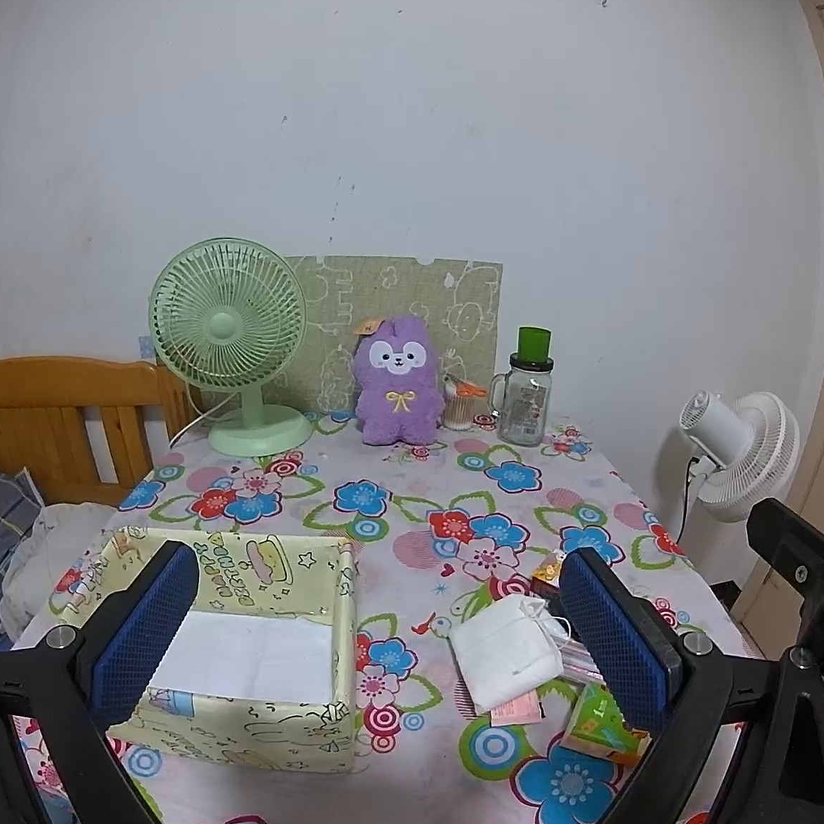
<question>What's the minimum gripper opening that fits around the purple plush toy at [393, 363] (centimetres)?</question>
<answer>13 centimetres.</answer>
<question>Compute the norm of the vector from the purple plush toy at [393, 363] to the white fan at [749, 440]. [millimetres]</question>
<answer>735 millimetres.</answer>
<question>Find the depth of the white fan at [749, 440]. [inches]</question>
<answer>25 inches.</answer>
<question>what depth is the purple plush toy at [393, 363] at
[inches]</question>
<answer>27 inches.</answer>
